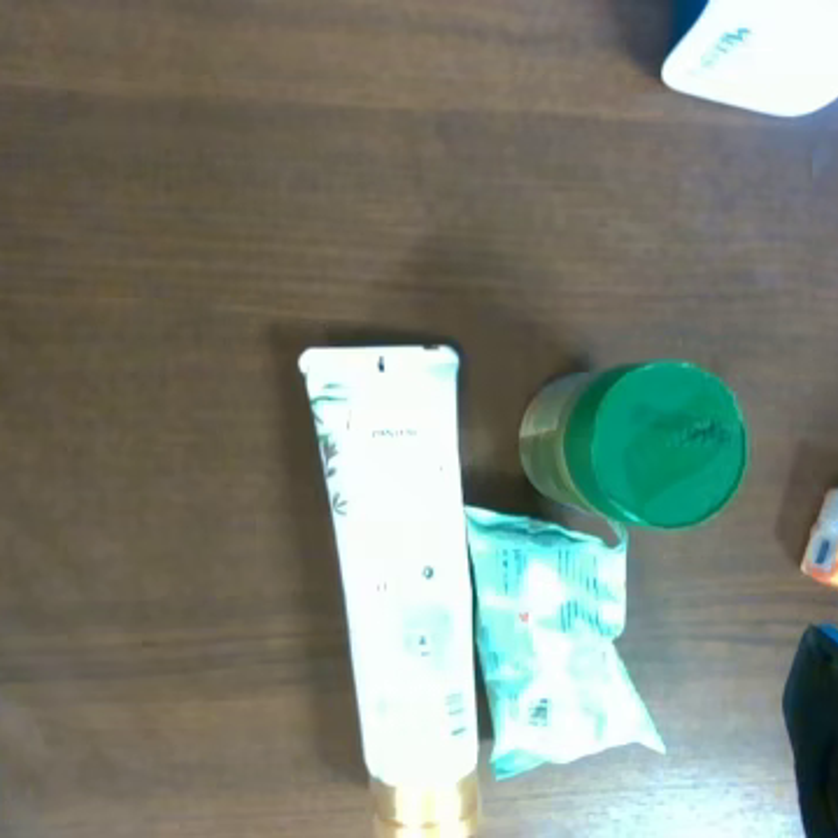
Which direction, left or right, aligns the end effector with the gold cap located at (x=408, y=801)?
right
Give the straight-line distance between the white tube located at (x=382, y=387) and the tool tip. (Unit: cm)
25.0 cm
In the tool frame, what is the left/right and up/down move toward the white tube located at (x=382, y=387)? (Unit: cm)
right 0.7 cm; down 6.5 cm
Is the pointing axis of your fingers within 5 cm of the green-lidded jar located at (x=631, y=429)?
no
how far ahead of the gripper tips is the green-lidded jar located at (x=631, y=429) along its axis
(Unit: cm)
18.7 cm
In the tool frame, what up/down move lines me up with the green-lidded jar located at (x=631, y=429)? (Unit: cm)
down 5.8 cm
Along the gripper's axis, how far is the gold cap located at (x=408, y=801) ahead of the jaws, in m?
0.143 m
